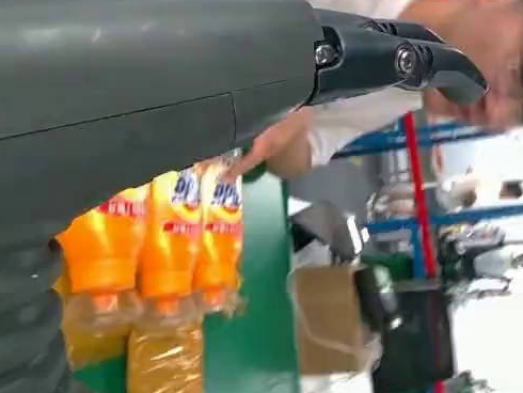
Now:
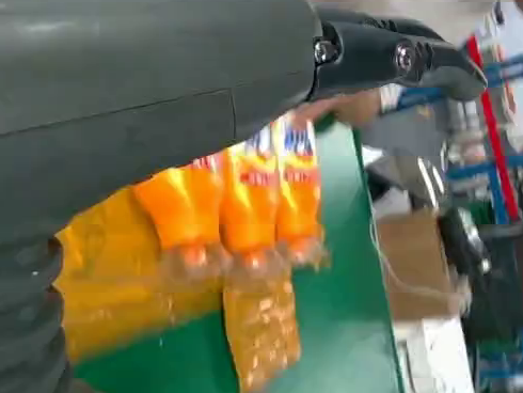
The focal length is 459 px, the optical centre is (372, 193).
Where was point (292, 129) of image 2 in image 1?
[224, 181]
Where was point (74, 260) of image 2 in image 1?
out of view
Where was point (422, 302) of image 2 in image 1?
[331, 356]
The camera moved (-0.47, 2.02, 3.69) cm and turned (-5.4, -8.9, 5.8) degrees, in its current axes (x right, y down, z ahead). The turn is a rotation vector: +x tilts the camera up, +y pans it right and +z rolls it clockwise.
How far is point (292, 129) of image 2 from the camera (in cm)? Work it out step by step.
Same point in image 1: (224, 181)
Lens distortion: small
With the camera's turn undone = (224, 181) rotated by (5.4, 8.9, -5.8) degrees = (296, 150)
Parallax in y = 150 - 129 = 21 px
Pixels from centre = 150 - 193 = -43 px
Depth = (focal length * move down - pixels from centre * move ahead) / parallax = (459 * 2.02 - (-43) * 3.69) / 21 = (927.18 - (-158.67)) / 21 = 1085.85 / 21 = 51.7 cm
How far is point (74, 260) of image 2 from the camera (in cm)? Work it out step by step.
Same point in image 1: out of view, so can't triangulate
Depth ~ 32.9 cm
